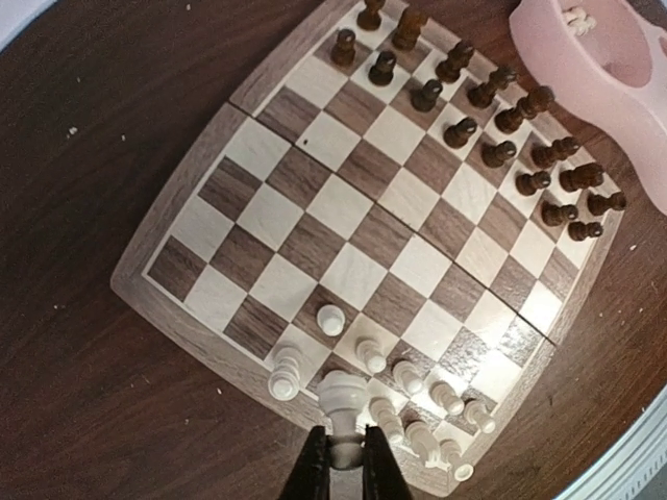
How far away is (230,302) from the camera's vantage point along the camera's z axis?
0.203m

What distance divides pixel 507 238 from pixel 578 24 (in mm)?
247

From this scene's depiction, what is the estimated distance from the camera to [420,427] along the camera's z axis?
0.207 metres

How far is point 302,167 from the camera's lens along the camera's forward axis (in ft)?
0.672

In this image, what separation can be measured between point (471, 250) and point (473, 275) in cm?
1.6

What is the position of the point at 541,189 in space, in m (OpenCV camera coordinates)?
(0.128, -0.046, 0.200)

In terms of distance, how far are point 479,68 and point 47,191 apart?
1.149ft

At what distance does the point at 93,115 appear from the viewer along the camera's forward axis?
0.705 ft

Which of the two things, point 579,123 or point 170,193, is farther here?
point 579,123

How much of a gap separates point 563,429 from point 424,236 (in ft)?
0.759

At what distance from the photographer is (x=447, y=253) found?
0.213 metres

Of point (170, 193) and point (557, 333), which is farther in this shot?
point (557, 333)

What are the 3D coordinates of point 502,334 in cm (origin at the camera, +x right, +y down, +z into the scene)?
(10.8, 5.0, 21.8)

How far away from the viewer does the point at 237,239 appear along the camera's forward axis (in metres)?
0.202

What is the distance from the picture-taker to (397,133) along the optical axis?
0.210 meters

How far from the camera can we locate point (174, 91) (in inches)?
8.71

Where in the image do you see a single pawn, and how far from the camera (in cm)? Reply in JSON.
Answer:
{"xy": [330, 320], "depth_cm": 19.9}

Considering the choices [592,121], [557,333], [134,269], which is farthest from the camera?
[592,121]
